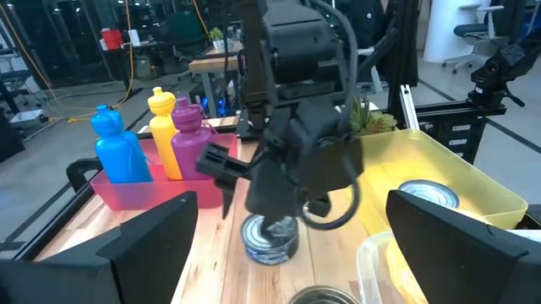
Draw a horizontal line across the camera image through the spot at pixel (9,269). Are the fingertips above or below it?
above
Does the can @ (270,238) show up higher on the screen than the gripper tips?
no
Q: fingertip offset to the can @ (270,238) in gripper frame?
left: 1.3 centimeters, down: 19.3 centimeters, forward: 23.3 centimeters
